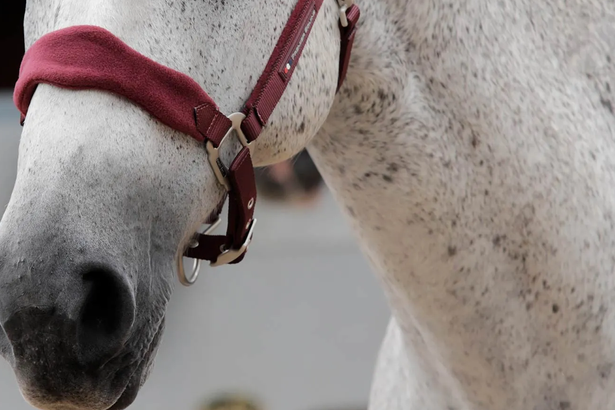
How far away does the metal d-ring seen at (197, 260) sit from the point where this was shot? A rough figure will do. 4 ft or so.
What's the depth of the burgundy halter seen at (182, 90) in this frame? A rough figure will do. I'd estimate 4 ft.
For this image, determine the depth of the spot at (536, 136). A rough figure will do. It's about 4 ft away.
